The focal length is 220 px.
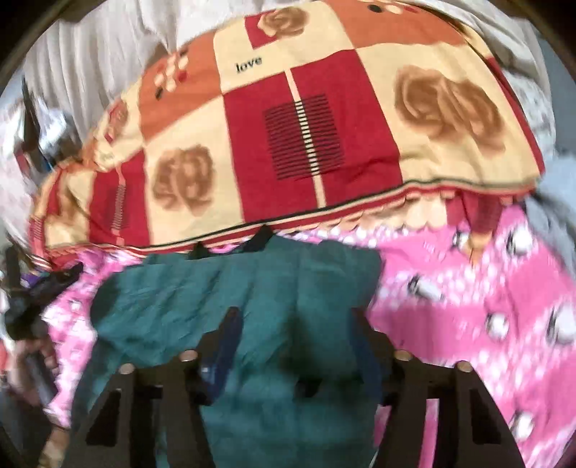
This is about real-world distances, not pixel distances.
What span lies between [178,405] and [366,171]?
33.9 cm

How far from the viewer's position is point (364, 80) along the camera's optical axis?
262mm

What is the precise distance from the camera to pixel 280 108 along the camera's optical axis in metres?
0.317

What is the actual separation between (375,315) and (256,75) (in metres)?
0.441

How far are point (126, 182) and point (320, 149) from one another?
20.67 inches

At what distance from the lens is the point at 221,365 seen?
0.076 metres

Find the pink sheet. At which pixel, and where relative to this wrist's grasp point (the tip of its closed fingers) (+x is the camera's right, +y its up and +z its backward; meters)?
[468, 306], offset (0.233, -0.031, -0.087)

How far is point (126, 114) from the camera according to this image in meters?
0.401

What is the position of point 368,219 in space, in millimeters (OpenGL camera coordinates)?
(120, 55, -324)

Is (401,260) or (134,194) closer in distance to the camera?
(401,260)

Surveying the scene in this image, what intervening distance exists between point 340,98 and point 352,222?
0.679 ft

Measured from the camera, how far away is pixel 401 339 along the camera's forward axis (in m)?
0.213

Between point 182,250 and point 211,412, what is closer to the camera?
point 211,412

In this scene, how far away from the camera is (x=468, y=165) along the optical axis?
0.229 meters

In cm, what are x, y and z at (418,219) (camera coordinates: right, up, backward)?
(19.2, 5.3, -29.0)

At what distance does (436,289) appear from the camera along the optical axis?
24.9cm

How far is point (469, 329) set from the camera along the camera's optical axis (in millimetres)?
192

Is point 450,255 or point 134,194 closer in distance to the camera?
point 450,255
